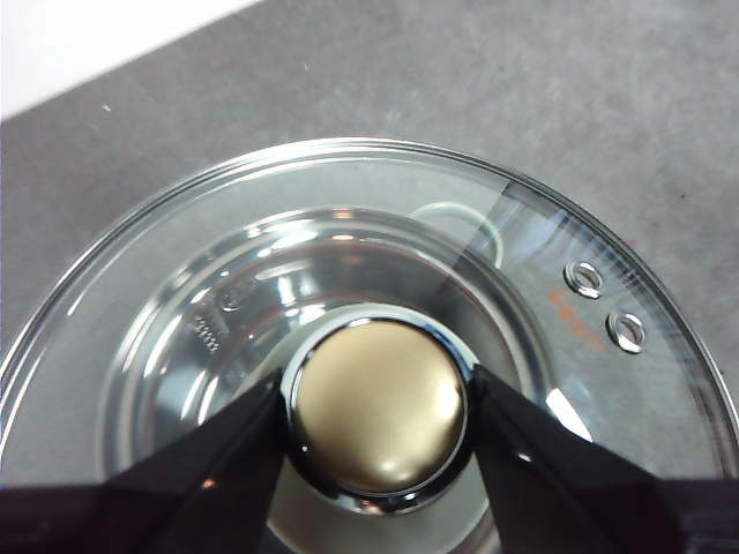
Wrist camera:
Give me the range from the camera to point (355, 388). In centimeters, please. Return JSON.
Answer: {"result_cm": 10.9}
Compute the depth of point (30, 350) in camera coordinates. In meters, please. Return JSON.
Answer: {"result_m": 0.173}
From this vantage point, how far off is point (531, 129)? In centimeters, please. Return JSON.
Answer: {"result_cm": 55.7}
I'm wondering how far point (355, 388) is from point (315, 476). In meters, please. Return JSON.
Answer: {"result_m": 0.019}
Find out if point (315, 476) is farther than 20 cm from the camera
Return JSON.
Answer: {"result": false}
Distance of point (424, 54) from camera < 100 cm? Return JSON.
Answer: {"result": true}
